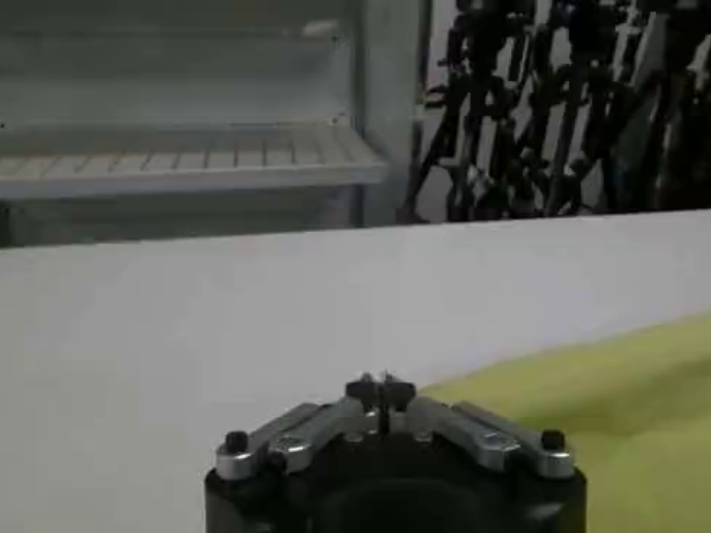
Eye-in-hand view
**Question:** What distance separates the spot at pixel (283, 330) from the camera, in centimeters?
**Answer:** 35.0 centimeters

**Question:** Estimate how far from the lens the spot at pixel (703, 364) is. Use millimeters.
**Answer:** 321 millimeters

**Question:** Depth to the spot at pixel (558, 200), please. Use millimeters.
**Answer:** 1212 millimeters

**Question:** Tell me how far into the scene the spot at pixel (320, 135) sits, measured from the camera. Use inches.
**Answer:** 45.6 inches

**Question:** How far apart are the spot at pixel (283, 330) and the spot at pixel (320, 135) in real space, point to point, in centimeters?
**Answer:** 88.7 centimeters

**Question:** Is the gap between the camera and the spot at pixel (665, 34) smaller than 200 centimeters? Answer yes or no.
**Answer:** yes

